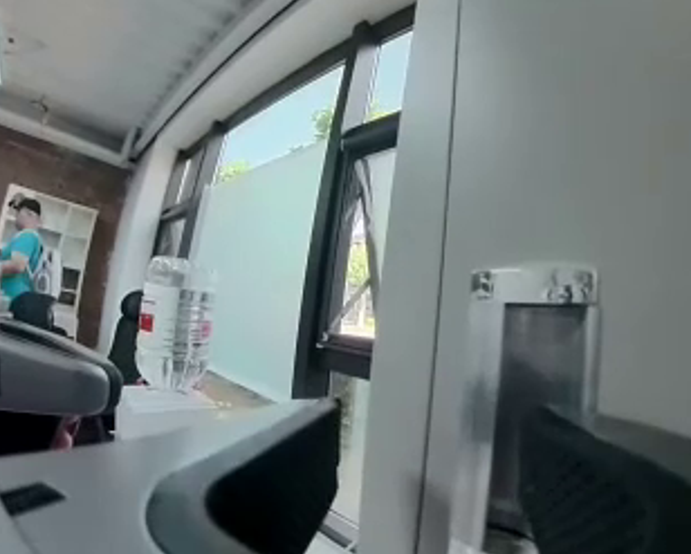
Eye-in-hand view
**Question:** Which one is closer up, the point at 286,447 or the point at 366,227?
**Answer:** point at 286,447

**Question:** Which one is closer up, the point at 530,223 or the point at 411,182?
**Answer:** point at 530,223

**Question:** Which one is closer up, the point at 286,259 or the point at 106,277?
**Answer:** point at 286,259

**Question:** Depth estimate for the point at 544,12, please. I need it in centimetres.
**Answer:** 10.0

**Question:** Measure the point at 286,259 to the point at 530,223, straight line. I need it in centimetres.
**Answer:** 157.1

